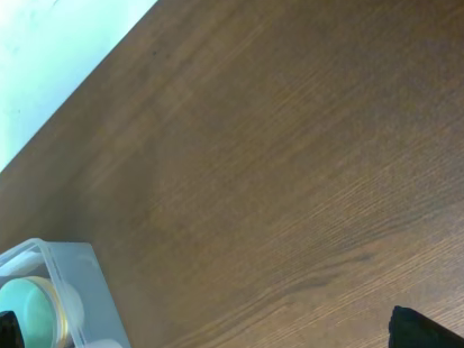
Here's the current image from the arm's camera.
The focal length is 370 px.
axial distance tip to the container at (61,262):
30cm
L/R of the container at (61,262) w.r.t. gripper:
left
